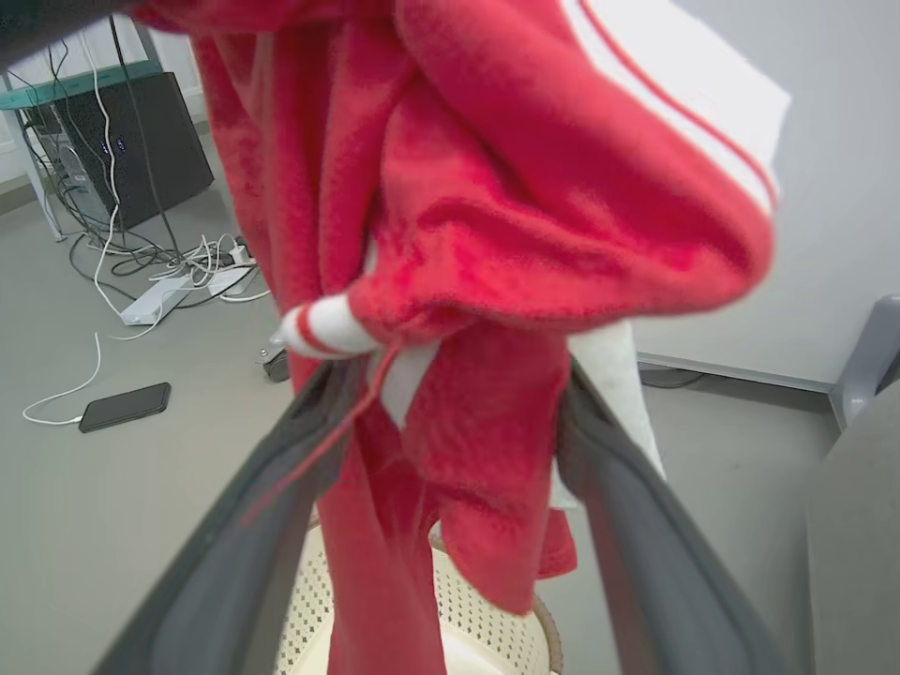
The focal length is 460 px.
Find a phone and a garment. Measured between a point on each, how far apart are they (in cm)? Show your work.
Phone: pixel (139, 404), depth ~ 87.9 cm
Garment: pixel (497, 156), depth ~ 6.4 cm
Gap across the image ~ 63.9 cm
Depth gap = 87.9 - 6.4 = 81.5 cm
Straight-line distance = sqrt(gap across the image**2 + depth gap**2) = sqrt(63.9**2 + 81.5**2) = 103.6 cm
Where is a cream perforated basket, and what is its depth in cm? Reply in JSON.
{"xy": [497, 643], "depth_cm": 45.5}
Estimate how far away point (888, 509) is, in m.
0.323
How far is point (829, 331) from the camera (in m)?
0.610
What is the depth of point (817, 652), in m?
0.358
